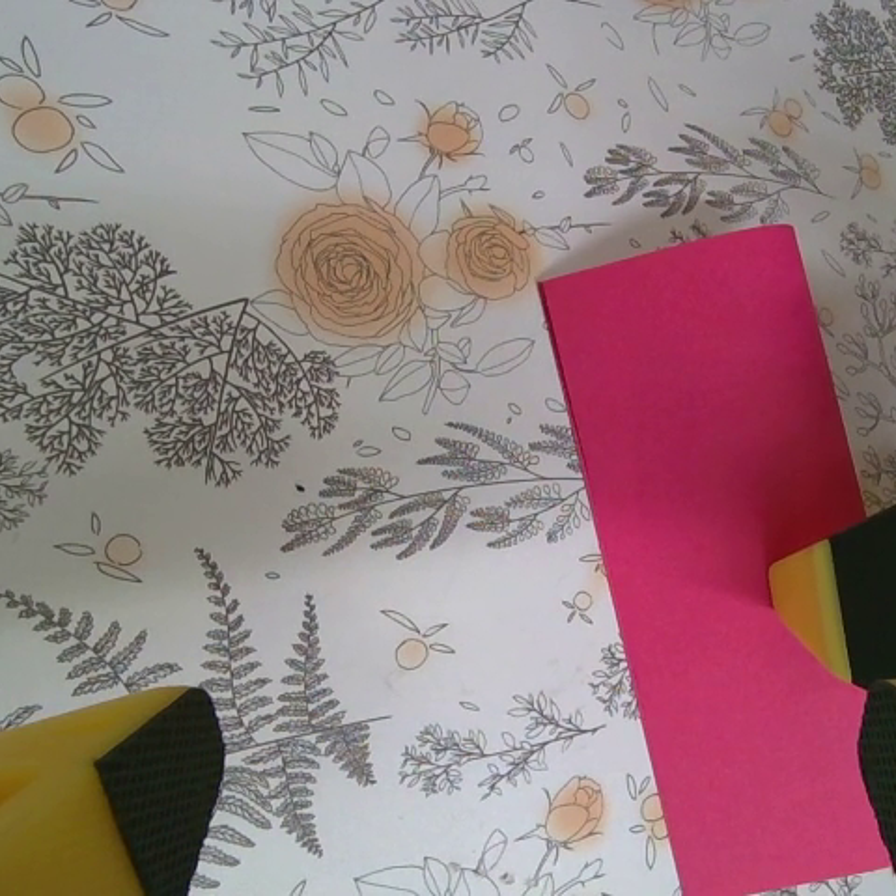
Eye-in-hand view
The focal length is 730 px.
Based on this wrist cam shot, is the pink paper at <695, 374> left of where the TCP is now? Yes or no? no
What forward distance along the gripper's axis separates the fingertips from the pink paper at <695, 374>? 14.3 cm
